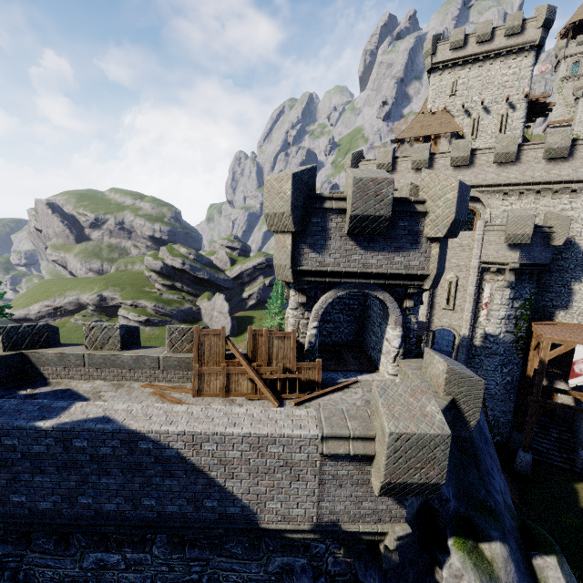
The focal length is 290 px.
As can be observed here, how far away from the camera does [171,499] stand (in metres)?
6.94

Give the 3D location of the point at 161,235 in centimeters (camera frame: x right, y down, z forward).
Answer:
(-3551, -1533, 7975)

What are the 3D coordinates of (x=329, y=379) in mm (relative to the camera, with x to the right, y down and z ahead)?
(1482, 3447, 11430)

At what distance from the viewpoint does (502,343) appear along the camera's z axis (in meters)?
21.3

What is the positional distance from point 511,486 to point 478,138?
112ft

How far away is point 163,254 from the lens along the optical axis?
6281 cm

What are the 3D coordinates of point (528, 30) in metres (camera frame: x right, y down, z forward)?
(24.13, -26.54, 29.64)

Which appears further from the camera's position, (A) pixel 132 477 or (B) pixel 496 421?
(B) pixel 496 421

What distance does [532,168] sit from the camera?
21750mm

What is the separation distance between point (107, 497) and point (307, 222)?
926 centimetres

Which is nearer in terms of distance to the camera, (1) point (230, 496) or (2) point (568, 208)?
(1) point (230, 496)

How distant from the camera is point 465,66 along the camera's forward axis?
108 ft

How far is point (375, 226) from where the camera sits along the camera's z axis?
9633 millimetres

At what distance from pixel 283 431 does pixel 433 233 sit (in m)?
7.82

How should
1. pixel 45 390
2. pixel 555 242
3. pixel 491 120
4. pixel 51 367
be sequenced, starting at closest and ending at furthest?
1. pixel 45 390
2. pixel 51 367
3. pixel 555 242
4. pixel 491 120

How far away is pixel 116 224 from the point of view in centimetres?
7988

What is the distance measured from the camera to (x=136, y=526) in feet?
23.8

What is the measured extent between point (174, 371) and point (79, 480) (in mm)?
4153

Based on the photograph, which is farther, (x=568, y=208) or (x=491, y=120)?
(x=491, y=120)

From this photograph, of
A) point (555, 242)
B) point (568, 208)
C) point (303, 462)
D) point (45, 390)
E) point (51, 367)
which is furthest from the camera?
point (568, 208)

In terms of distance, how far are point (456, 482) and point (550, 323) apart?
18718 mm

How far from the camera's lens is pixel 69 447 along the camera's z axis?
6.68m

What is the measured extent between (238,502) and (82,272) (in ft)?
276
